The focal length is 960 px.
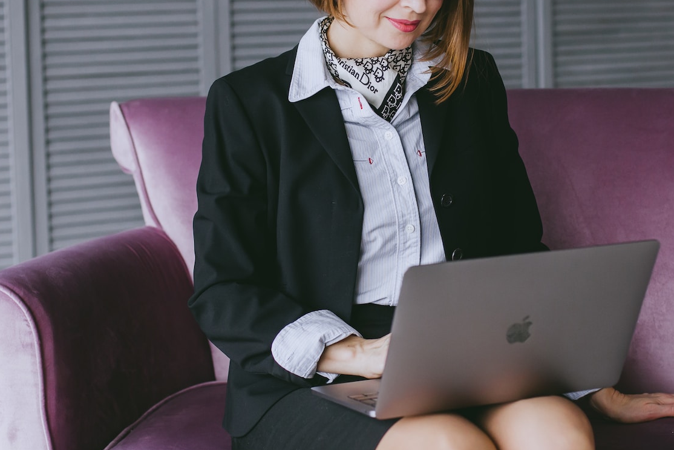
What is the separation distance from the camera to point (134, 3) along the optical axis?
2431 mm

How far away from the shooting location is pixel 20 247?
241 centimetres

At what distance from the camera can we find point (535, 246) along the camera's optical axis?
1406 mm

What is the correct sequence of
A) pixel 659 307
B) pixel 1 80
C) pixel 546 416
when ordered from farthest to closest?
pixel 1 80 > pixel 659 307 > pixel 546 416

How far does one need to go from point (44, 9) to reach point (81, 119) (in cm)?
28

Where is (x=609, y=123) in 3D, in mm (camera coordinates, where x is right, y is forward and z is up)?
(483, 1670, 179)

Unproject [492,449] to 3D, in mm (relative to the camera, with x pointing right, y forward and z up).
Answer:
(167, 1031, -240)

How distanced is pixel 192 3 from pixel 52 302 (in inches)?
52.9

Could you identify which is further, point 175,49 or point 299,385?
point 175,49

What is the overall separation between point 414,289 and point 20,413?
0.63 metres

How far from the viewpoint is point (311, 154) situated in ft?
4.19

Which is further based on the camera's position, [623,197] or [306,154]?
[623,197]

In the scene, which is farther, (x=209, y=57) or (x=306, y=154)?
(x=209, y=57)

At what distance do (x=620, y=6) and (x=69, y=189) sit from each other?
5.49 feet

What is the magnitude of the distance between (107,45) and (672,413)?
166 cm

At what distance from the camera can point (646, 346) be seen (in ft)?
5.16

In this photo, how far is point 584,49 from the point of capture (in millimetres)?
2819

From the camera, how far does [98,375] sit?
1.39 m

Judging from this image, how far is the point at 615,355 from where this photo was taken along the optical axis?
43.1 inches

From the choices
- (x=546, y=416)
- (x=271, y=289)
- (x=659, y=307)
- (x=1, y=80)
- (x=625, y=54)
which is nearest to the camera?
(x=546, y=416)

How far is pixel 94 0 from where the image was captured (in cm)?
240

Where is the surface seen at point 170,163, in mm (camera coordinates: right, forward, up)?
(-298, 1724, 110)

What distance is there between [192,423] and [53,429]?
218 mm
